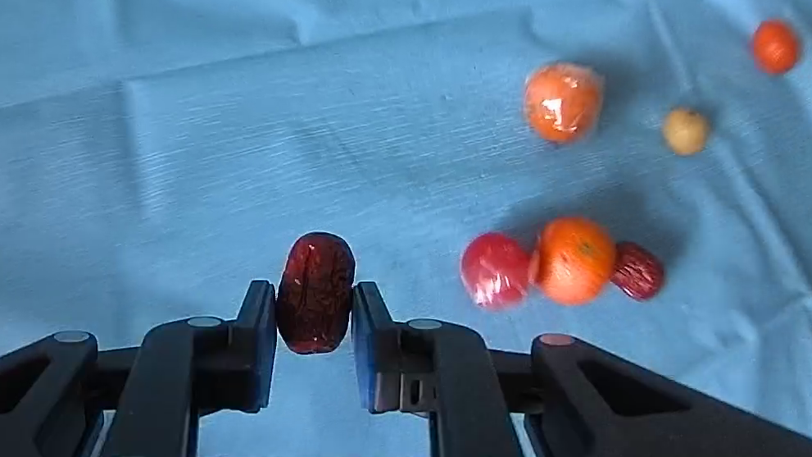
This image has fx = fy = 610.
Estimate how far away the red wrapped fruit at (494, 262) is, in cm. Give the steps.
Physical span: about 3.1 cm
Opposite edges: (492, 310), (496, 232)
Span in the image = sqrt((496 - 492)^2 + (310 - 232)^2) = 78 px
Distance from the camera = focal length * physical span / span in the image = 610 * 3.1 / 78 = 24.2 cm
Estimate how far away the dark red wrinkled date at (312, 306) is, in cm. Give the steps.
Physical span: about 3.0 cm
Opposite edges: (304, 354), (326, 233)
Span in the image = sqrt((326 - 304)^2 + (354 - 233)^2) = 123 px
Distance from the camera = focal length * physical span / span in the image = 610 * 3.0 / 123 = 14.9 cm
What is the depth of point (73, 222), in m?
0.245
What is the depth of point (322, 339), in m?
0.136
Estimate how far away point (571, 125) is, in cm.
26.3
